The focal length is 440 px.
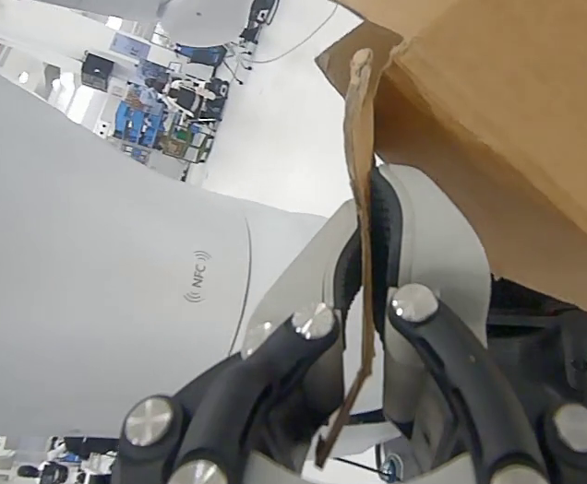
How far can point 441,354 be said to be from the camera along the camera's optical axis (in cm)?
7.4

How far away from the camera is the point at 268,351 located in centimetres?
8.5

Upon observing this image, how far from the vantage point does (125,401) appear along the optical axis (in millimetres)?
327

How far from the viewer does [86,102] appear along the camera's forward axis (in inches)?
199.60

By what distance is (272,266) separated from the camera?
0.38 metres

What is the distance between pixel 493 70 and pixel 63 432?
0.36m

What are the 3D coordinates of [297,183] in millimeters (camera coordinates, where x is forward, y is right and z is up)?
(3166, 63, 425)

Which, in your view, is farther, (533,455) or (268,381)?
(268,381)

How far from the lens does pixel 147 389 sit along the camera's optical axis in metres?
0.33

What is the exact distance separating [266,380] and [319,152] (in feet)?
9.65

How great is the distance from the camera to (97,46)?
4957 millimetres

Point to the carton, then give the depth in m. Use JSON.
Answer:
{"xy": [581, 82], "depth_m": 0.098}

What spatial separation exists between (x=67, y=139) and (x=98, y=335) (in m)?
0.14

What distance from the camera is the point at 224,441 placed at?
0.07 m

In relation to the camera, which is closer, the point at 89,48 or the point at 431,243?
the point at 431,243

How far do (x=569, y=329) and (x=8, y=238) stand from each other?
734 mm

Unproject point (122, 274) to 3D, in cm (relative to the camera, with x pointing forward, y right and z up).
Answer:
(31.2, -11.1, -2.0)

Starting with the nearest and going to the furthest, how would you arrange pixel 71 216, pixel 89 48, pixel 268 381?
pixel 268 381
pixel 71 216
pixel 89 48
